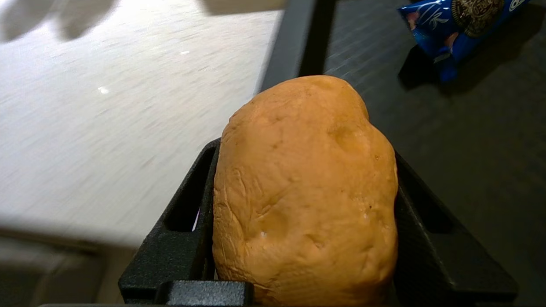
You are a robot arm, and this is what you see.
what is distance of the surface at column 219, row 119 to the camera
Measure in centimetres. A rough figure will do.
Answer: approx. 23 centimetres
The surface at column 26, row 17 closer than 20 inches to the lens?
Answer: yep
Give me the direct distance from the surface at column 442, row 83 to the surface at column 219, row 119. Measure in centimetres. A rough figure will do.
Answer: approx. 17 centimetres
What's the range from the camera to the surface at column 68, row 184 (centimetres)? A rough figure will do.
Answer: approx. 23 centimetres
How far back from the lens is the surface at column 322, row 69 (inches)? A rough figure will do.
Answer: approx. 9 inches
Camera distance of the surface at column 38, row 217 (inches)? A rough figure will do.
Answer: approx. 9 inches
